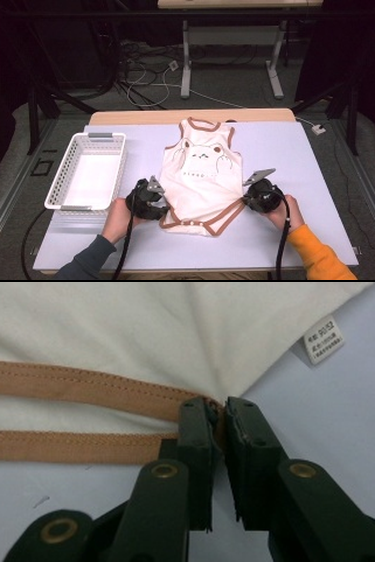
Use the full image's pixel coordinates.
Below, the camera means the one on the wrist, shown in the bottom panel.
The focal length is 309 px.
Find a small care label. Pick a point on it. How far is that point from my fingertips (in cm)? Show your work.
Where the fingertips would meet: pixel (214, 423), depth ≈ 11.2 cm
Small care label: pixel (322, 339), depth ≈ 16.0 cm
Forward = object depth - fingertip depth = 16.0 - 11.2 = 4.8 cm
Right of the fingertips ≈ 6.0 cm
Down from the fingertips ≈ -4.1 cm
Distance = sqrt(forward^2 + right^2 + down^2) = sqrt(4.8^2 + 6.0^2 + (-4.1)^2) = 8.7 cm
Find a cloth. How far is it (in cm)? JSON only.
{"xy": [105, 307], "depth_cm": 13.3}
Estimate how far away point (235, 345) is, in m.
0.141
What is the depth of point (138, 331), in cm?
13.3
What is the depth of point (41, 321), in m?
0.126
